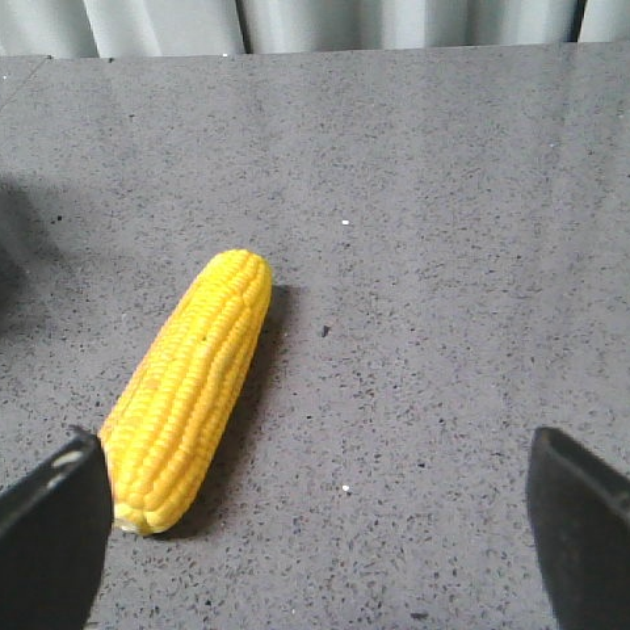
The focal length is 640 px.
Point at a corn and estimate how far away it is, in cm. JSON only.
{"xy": [160, 433], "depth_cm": 27.0}
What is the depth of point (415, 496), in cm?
28.7
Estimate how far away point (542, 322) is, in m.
0.349
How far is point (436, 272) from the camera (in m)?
0.385
